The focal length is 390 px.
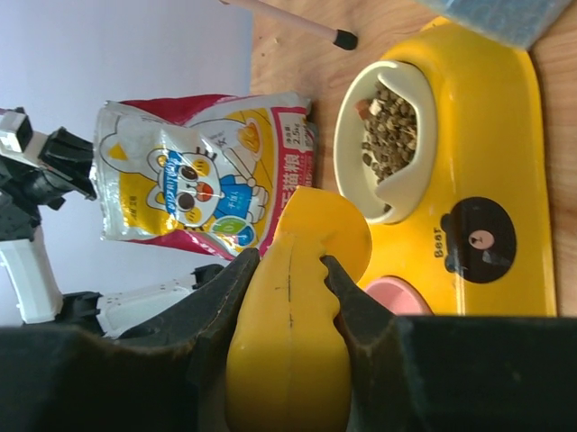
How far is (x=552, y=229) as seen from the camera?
8.57 inches

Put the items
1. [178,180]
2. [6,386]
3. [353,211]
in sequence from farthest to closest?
[178,180] → [353,211] → [6,386]

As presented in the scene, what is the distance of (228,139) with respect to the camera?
48.6cm

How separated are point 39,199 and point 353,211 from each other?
625mm

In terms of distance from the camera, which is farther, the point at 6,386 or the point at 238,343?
the point at 238,343

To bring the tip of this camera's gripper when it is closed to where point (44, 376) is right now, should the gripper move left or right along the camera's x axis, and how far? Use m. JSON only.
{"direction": "left", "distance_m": 0.021}

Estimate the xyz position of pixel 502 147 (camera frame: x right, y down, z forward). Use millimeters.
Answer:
(129, -41, 225)

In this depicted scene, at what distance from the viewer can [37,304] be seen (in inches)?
28.13

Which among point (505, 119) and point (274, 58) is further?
point (274, 58)

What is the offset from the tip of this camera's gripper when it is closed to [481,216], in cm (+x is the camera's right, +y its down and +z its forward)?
(11.6, -1.7, 7.7)

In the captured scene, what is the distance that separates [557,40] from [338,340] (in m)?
0.24

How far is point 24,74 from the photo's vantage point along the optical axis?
0.91 meters

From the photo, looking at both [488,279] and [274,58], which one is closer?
[488,279]

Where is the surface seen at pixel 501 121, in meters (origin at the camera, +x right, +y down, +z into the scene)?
(0.129, -0.057, 0.227)

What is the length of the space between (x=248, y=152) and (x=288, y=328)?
42.1 centimetres

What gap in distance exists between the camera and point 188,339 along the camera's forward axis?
7.0 centimetres

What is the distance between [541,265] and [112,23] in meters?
1.05

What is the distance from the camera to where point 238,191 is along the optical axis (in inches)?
19.33

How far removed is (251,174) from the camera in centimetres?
48.6

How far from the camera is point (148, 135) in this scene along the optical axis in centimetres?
44.9

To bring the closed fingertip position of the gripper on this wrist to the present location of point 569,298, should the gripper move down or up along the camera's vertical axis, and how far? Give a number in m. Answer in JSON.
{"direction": "down", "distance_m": 0.029}

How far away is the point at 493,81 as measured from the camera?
0.23m

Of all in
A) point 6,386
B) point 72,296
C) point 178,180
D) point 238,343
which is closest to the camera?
point 6,386

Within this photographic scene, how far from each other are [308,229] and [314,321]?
9.1 cm

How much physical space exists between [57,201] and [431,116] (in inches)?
25.19

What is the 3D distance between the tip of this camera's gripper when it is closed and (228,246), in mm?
410

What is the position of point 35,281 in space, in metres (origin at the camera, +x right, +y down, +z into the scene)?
(-0.445, 0.115, 0.696)
